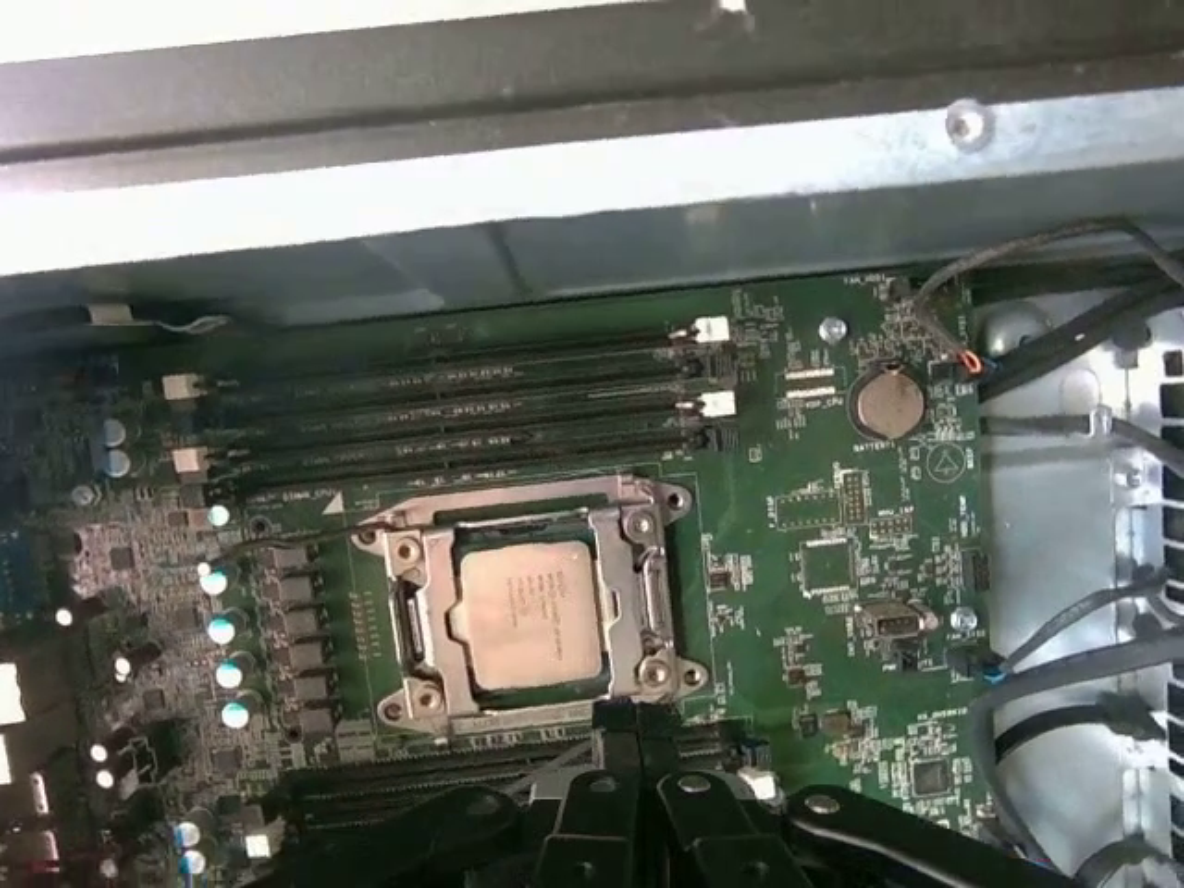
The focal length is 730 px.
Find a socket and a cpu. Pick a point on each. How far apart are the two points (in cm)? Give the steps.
Socket: at (411, 639), depth ≈ 22.4 cm
Cpu: at (533, 618), depth ≈ 22.0 cm
Offset in the image plane ≈ 3.8 cm
Depth offset = 22.4 - 22.0 = 0.4 cm
Total distance = sqrt(offset in the image plane^2 + depth offset^2) = sqrt(3.8^2 + 0.4^2) = 3.8 cm
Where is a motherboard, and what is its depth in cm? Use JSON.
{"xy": [813, 555], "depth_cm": 23.0}
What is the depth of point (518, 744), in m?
0.232
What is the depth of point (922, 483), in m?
0.229
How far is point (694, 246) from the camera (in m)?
0.162
